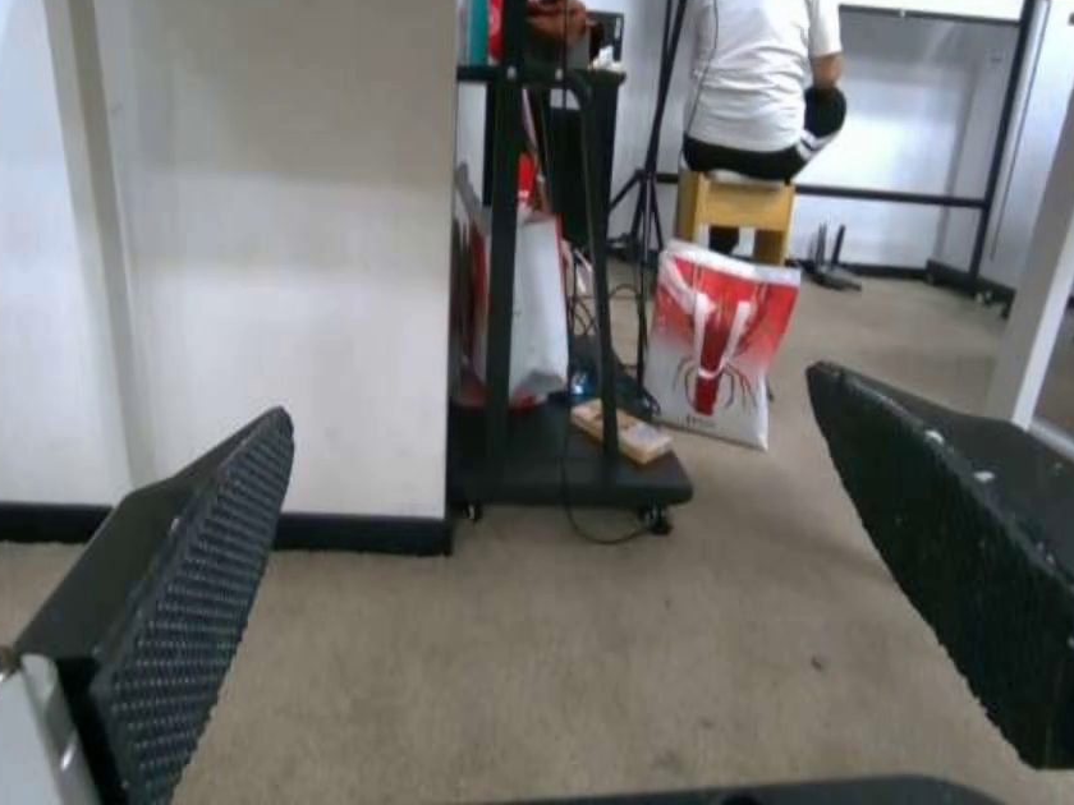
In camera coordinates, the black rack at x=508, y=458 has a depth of 1.09 m.
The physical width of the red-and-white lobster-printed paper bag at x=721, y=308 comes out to 0.26 m.
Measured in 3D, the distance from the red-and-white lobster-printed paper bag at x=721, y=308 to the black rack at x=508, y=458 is 0.57 m.
